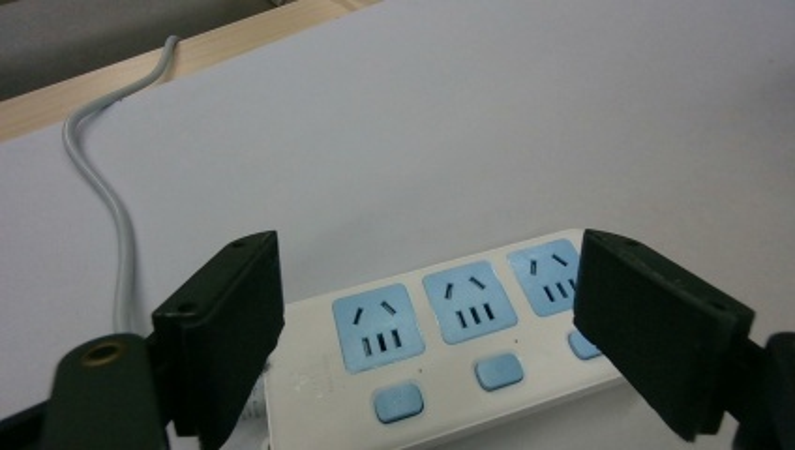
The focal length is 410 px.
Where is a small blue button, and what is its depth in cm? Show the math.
Pixel: (497, 370)
Endpoints: (479, 378), (520, 364)
Apparent size = √((520 - 479)² + (378 - 364)²) = 43 px
Physical size ≈ 1.8 cm
Depth = focal length · physical size / apparent size = 410 · 1.8 / 43 = 17.2 cm
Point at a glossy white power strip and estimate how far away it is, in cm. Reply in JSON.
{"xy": [321, 398], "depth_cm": 15.9}
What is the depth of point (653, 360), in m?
0.075
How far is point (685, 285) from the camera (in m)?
0.071
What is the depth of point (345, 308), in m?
0.180
